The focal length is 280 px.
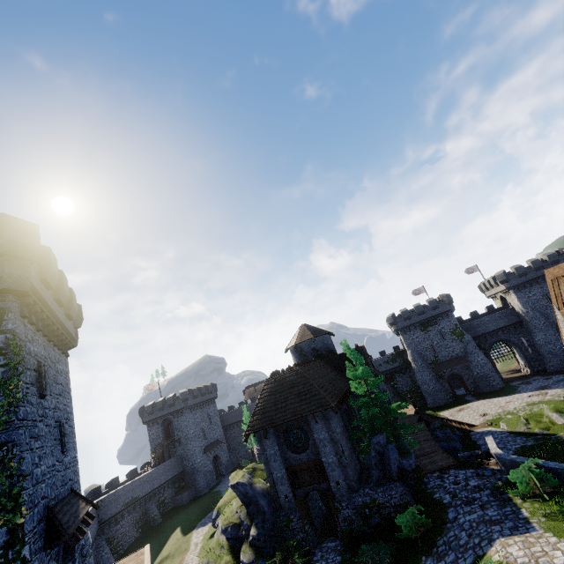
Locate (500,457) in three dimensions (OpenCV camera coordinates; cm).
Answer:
(1250, 1003, 1609)

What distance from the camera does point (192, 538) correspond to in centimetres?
3234

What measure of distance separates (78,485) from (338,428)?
1624 cm

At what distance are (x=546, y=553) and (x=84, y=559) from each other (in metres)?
20.6

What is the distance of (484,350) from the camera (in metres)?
51.2

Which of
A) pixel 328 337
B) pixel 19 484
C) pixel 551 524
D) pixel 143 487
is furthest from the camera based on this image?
pixel 143 487

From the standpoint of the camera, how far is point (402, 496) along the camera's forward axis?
16969 mm

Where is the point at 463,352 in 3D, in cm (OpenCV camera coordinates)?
(3190, 1244, 4944)

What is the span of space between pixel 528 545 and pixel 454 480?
5.91 meters

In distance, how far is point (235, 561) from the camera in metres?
18.3

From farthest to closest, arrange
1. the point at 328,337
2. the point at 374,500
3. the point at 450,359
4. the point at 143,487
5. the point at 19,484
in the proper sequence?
1. the point at 450,359
2. the point at 143,487
3. the point at 328,337
4. the point at 374,500
5. the point at 19,484

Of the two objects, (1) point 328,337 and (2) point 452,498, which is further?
(1) point 328,337

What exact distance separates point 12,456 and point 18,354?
11.4 feet

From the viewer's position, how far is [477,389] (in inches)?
1881

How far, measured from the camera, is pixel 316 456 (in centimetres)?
1945

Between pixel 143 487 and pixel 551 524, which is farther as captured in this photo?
pixel 143 487

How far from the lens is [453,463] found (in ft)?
60.5

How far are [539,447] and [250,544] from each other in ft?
70.9

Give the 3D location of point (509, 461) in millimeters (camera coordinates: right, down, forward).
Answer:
(12572, 9897, 15562)

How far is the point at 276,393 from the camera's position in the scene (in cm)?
2189

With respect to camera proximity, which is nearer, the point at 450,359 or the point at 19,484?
the point at 19,484

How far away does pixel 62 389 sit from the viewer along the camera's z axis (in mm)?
16172

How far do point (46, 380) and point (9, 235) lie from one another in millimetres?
6588
